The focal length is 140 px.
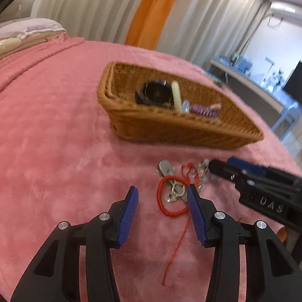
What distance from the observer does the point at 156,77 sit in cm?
27.0

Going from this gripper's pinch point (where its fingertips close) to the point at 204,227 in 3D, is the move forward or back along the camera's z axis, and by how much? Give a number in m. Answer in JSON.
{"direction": "back", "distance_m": 0.064}

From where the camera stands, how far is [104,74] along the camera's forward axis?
0.547 feet

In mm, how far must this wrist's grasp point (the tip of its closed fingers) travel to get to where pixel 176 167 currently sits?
52

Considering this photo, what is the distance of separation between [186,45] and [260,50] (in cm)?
120.8

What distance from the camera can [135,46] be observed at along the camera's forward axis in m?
1.480

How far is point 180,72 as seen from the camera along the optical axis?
624mm

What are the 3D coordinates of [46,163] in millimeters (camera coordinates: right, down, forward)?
(-113, 12, 123)

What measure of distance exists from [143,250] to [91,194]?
6.8 cm

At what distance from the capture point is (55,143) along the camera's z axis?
14.4 centimetres

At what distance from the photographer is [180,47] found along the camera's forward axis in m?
1.593

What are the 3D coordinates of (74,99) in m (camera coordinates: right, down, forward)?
(-0.138, -0.090, 0.216)

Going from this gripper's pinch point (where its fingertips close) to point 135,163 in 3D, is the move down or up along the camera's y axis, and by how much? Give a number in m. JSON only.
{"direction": "up", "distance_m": 0.023}

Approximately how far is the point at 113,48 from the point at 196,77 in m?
0.551

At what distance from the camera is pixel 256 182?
95mm

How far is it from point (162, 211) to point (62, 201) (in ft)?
0.311

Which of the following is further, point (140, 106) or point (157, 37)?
point (157, 37)

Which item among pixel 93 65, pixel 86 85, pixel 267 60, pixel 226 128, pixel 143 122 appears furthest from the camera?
pixel 267 60

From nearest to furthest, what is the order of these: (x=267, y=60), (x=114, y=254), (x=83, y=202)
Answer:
1. (x=114, y=254)
2. (x=83, y=202)
3. (x=267, y=60)

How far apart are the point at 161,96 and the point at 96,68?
10.64 inches

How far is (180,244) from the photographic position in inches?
4.27

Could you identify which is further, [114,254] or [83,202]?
[83,202]

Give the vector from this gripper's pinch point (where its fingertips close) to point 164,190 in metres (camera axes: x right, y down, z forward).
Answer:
(0.003, 0.005, 0.018)

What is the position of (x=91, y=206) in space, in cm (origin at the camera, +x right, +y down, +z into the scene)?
(-5.4, 4.8, 11.3)

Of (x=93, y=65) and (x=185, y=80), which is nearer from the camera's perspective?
(x=185, y=80)

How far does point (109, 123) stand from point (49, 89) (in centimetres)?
17.8

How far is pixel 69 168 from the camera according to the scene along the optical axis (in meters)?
0.130
